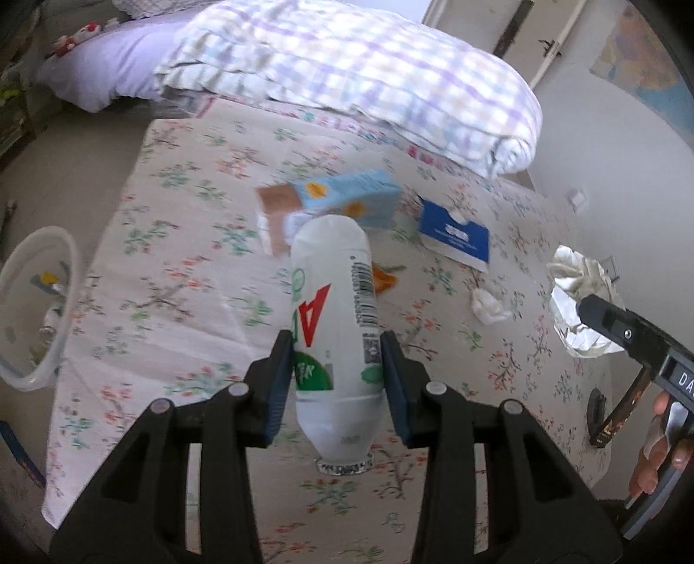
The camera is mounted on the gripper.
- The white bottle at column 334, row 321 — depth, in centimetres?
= 10
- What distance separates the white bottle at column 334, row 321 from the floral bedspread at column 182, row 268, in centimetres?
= 15
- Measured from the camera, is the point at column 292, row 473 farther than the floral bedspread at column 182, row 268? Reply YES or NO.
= NO
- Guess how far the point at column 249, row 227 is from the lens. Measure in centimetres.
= 23
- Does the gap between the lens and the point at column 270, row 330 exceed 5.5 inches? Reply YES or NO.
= YES
